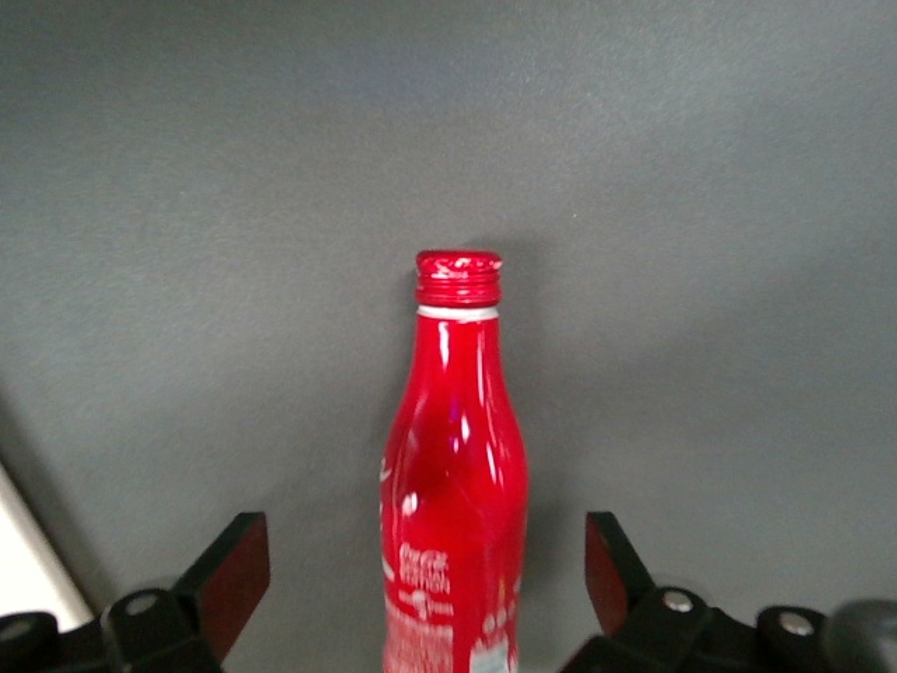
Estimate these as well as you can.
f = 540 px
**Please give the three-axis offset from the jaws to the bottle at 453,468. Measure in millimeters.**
Right 9 mm, up 11 mm, forward 13 mm.

